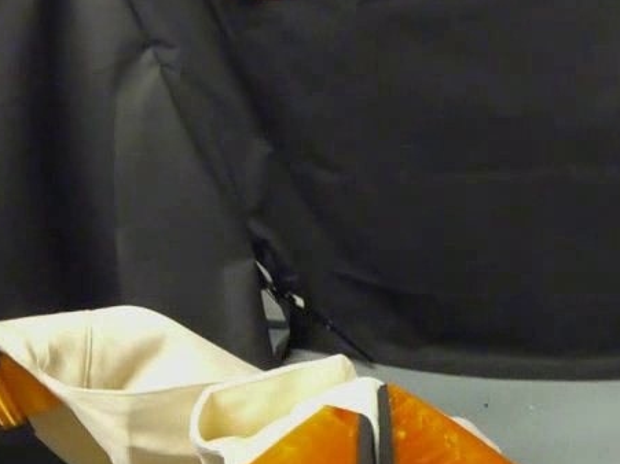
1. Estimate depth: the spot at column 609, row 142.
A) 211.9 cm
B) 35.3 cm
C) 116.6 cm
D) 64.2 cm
D
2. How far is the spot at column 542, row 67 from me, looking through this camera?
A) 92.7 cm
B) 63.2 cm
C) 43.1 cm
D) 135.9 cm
B
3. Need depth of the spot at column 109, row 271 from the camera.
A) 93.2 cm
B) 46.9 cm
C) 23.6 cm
A
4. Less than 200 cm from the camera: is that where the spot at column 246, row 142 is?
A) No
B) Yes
B
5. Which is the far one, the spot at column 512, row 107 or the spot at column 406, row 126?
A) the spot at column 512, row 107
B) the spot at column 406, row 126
B
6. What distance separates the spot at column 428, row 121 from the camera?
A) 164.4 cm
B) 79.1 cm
B
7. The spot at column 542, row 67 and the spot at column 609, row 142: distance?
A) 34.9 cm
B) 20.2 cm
B
